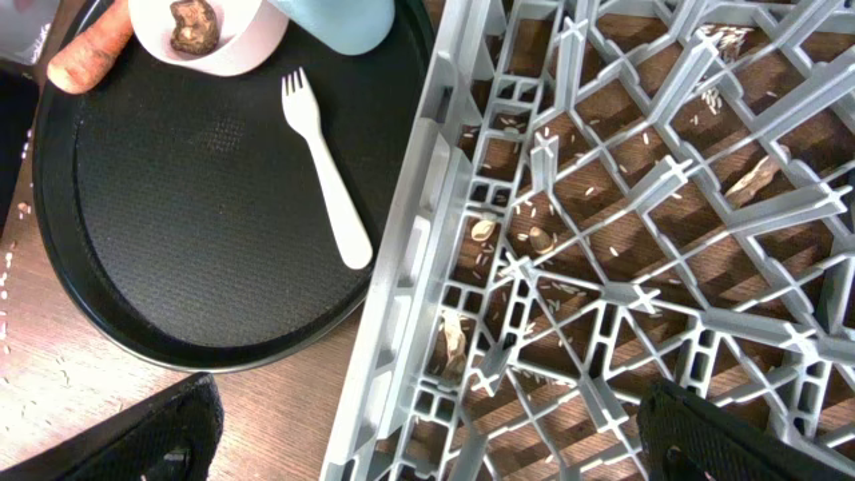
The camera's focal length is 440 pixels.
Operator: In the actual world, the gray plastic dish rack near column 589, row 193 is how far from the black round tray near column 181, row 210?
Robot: ~30.6cm
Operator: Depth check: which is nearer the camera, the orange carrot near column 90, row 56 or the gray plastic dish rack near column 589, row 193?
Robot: the gray plastic dish rack
